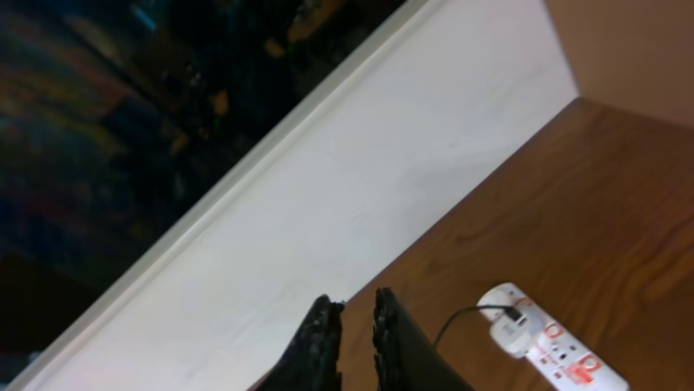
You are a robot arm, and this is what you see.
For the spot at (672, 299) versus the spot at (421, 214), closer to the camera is the spot at (672, 299).
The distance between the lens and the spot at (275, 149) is 57.1 cm.
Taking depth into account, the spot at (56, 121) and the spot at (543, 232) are 252.3 cm apart.
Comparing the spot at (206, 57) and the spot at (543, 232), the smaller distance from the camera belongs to the spot at (543, 232).
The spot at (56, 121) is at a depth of 203.3 cm.
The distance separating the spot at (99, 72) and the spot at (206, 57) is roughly 69.5 cm.
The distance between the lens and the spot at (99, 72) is 215.3 cm.
